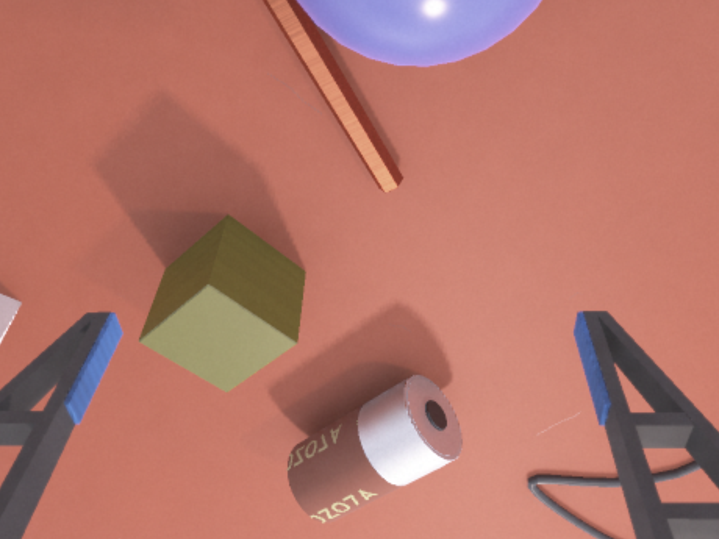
Of the spot at x=121, y=172 and the battery at x=374, y=450, the one nearer the lens is the spot at x=121, y=172.
In the real scene, the battery at x=374, y=450 and the block at x=227, y=306 are separated by 8.5 cm, point to point.
Straight-line distance, the spot at x=414, y=22 to the spot at x=543, y=161: 9.2 cm.
Of the spot at x=414, y=22 and the block at x=227, y=306, the lower depth value goes to the spot at x=414, y=22.
